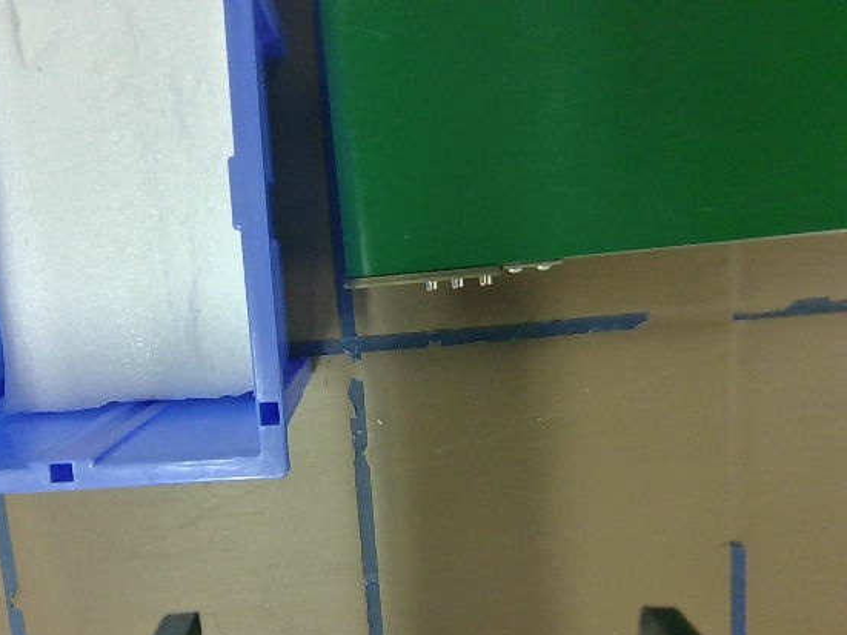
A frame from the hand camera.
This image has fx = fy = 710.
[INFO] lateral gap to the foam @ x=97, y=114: left 160mm
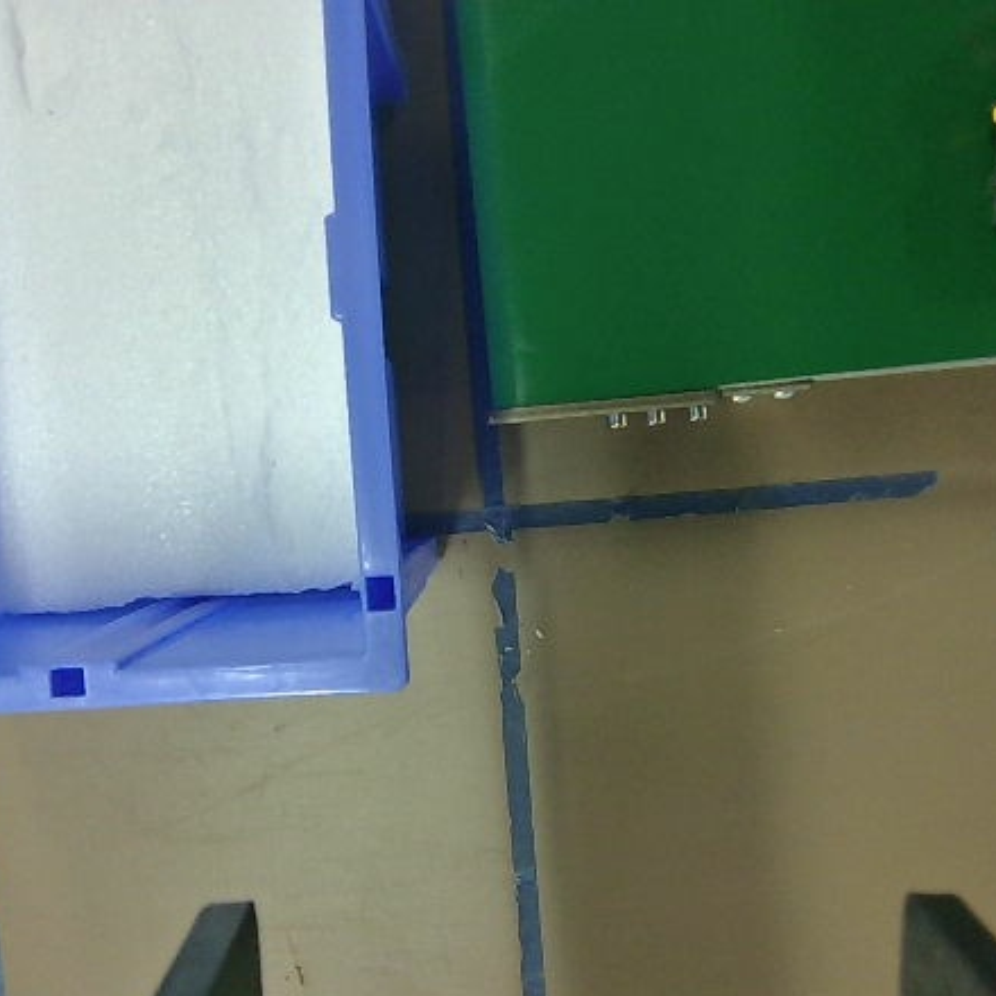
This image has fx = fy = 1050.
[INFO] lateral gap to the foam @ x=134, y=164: left 151mm
